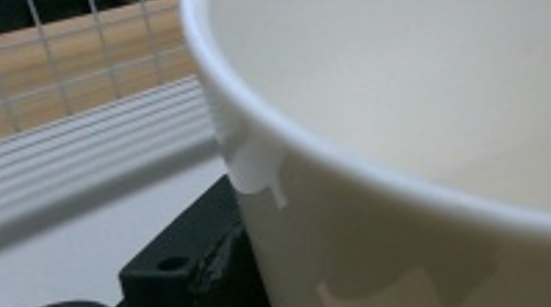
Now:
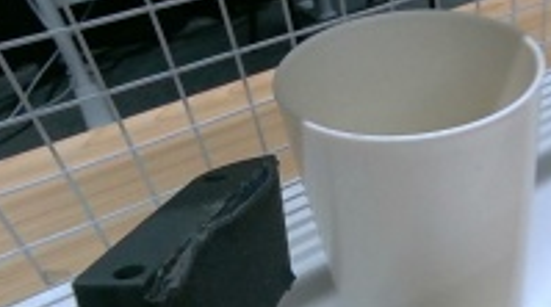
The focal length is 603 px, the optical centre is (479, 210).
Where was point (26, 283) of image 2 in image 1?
out of view
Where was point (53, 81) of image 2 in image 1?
out of view
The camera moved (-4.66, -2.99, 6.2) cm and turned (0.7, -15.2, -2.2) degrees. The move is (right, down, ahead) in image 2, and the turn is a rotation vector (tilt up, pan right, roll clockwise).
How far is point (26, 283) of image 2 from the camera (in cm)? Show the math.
Match in image 1: out of view, so can't triangulate
Depth ~ 26.0 cm
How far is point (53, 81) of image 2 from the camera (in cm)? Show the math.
Match in image 1: out of view, so can't triangulate
Depth ~ 167.5 cm
